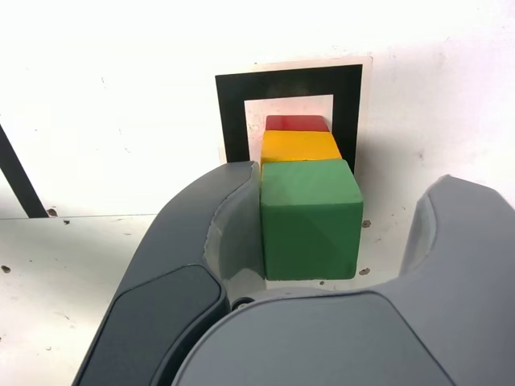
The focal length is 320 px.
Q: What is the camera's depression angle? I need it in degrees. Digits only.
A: 59
